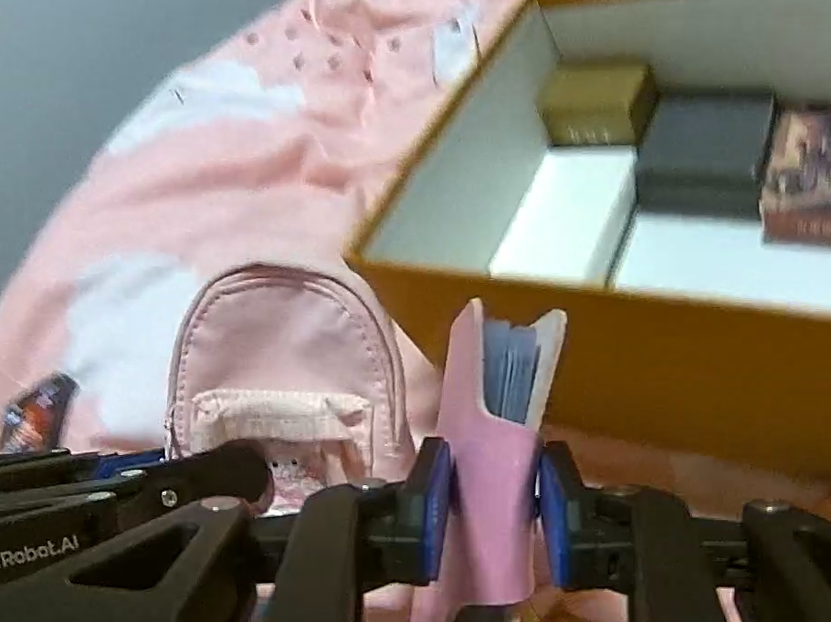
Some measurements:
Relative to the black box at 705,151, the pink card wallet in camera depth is closer.
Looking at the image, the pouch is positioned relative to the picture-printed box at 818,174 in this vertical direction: down.
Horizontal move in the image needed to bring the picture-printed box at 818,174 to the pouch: left.
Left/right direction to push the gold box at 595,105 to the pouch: left.
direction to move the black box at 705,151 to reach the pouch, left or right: left
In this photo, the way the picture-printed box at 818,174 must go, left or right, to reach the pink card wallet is left.
